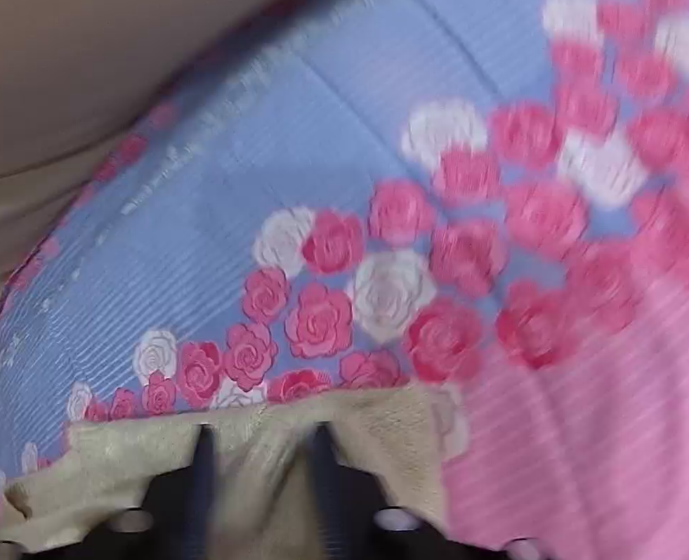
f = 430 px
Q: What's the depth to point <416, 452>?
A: 132 mm
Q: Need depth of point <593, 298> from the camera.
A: 128 mm
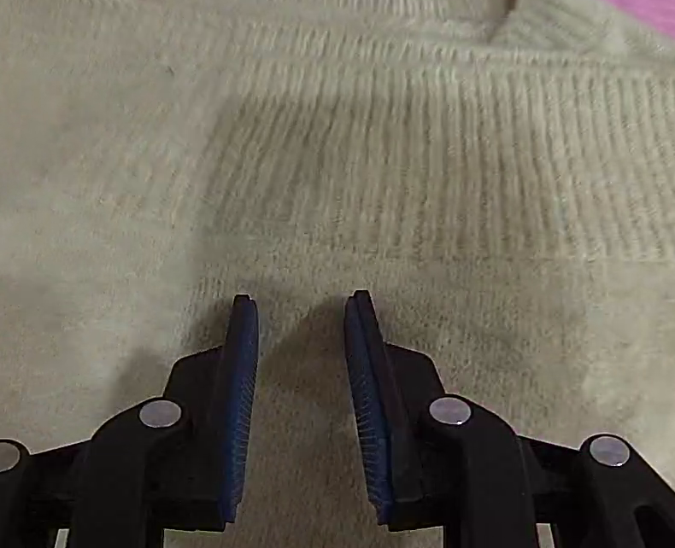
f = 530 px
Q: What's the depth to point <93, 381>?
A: 122 mm
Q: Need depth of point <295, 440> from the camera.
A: 120 mm
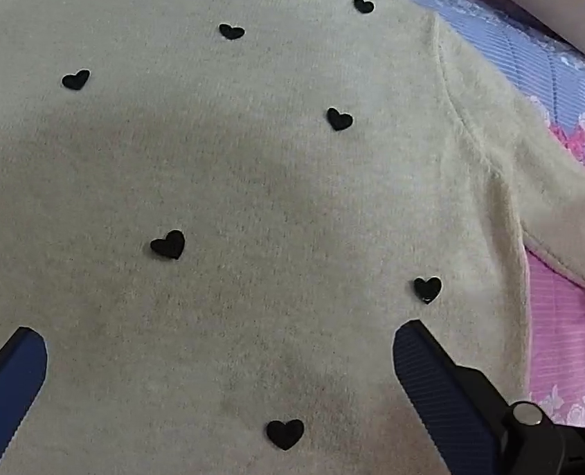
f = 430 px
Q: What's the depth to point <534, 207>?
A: 331 mm
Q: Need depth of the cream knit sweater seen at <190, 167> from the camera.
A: 254 mm
